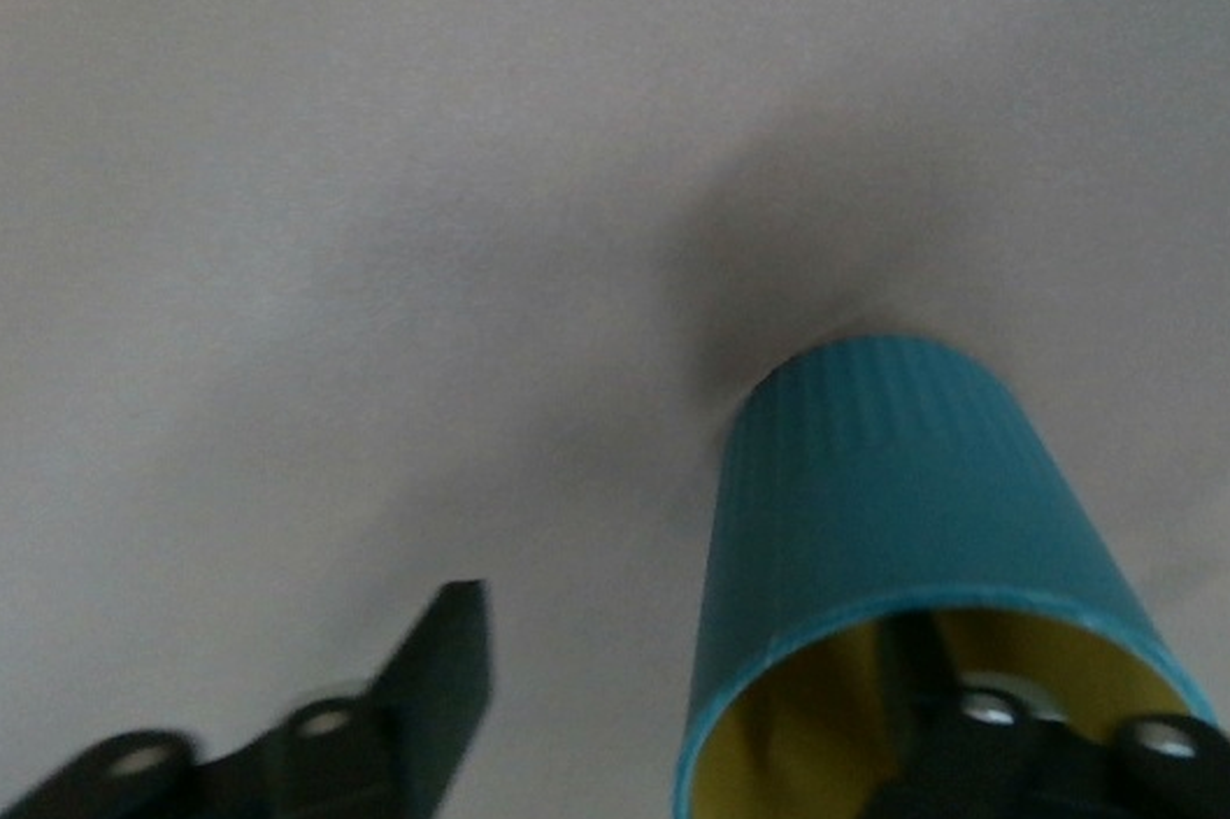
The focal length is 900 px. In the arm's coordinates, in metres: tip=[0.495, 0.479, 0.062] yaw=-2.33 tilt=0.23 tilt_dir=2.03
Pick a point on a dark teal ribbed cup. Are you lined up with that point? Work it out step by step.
Dark teal ribbed cup: at (896, 492)
Where the gripper would land: (711, 457)
Error right in the image ≈ 0.038 m
Error up in the image ≈ 0.030 m (measured parallel to the ground, though from here the point appears below the landing spot)
Image right, in the arm's axes = (cos(yaw), sin(yaw)) = (cos(-2.33), sin(-2.33)) = (-0.688, -0.725)
Image up, in the arm's axes = (-sin(yaw), cos(yaw)) = (0.725, -0.688)
Move = error right × image right + error up × image up = 0.038 × (-0.688, -0.725) + 0.030 × (0.725, -0.688) = (-0.004, -0.048) m
Goal = tip + move = (0.495, 0.479) + (-0.004, -0.048) = (0.491, 0.431) m
Length of the move = √((-0.004)² + (-0.048)²) = 0.048 m
Lined up (within 0.02 m)? 0.048 ≥ 0.02, so no
